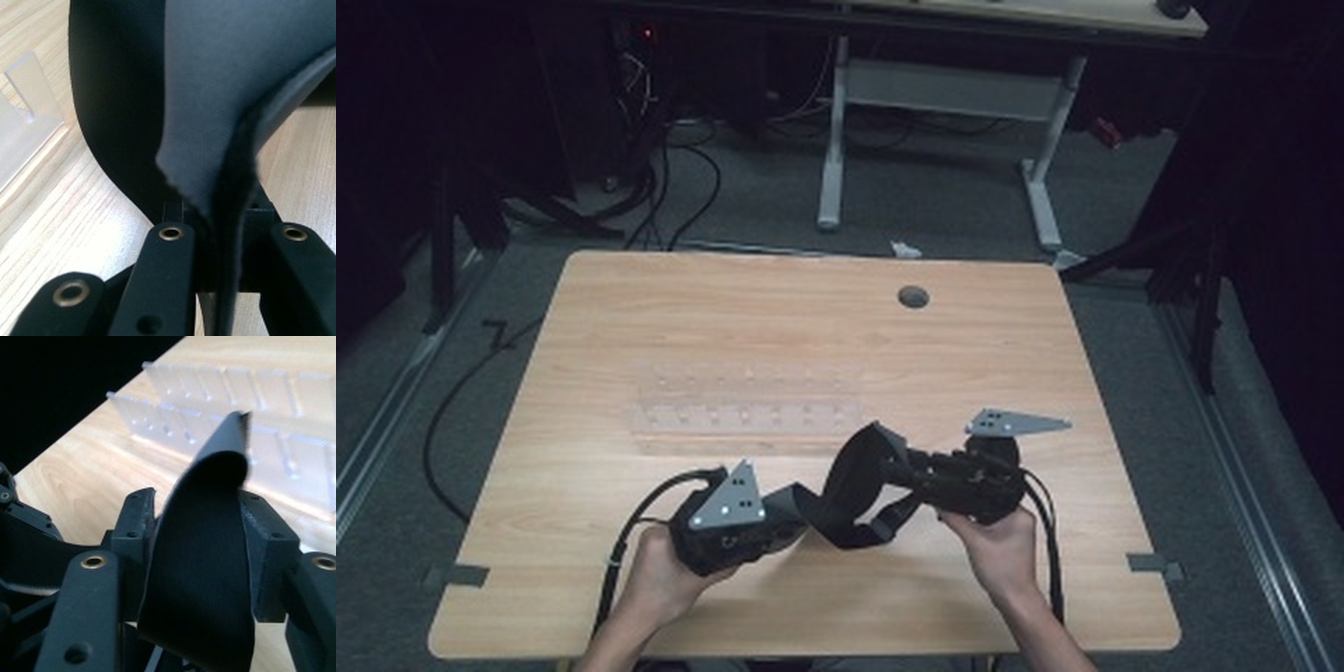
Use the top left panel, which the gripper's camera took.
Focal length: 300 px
point x=308, y=258 distance from lens ... 2.6 inches
lens-to-point x=159, y=238 distance ... 3.0 inches
closer one (point x=181, y=244, point x=134, y=219) ... point x=181, y=244
depth of point x=187, y=262 ... 2.6 inches
distance camera to point x=160, y=237 ... 3.0 inches
